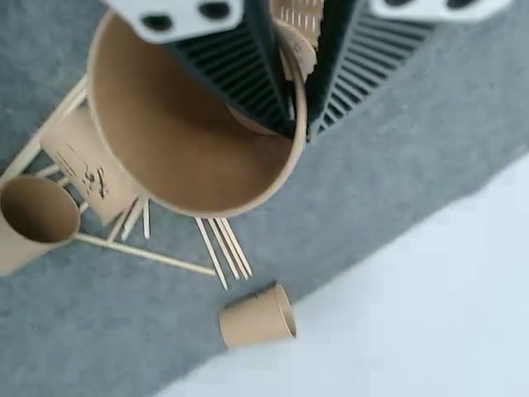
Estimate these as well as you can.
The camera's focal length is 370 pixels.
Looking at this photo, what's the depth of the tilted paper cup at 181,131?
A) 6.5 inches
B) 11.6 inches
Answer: A)
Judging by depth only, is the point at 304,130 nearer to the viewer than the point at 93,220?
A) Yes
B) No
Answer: A)
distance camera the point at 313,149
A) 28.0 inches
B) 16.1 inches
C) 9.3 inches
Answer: B)
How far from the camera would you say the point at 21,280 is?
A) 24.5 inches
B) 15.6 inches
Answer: B)
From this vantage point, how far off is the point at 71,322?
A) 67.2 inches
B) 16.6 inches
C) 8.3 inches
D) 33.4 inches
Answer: B)
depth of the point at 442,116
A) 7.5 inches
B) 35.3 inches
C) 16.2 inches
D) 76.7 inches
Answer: C)
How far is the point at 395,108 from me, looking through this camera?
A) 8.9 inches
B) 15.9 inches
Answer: B)
